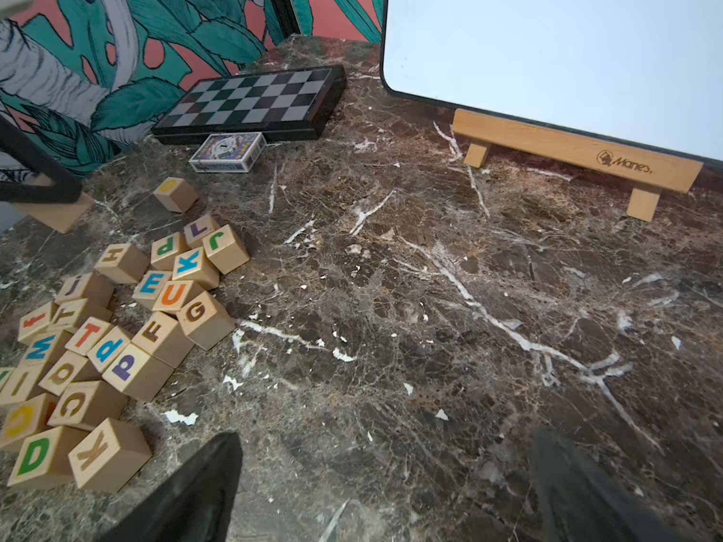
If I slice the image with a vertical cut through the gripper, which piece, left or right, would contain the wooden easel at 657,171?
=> right
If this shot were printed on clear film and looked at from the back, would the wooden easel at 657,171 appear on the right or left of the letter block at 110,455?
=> left
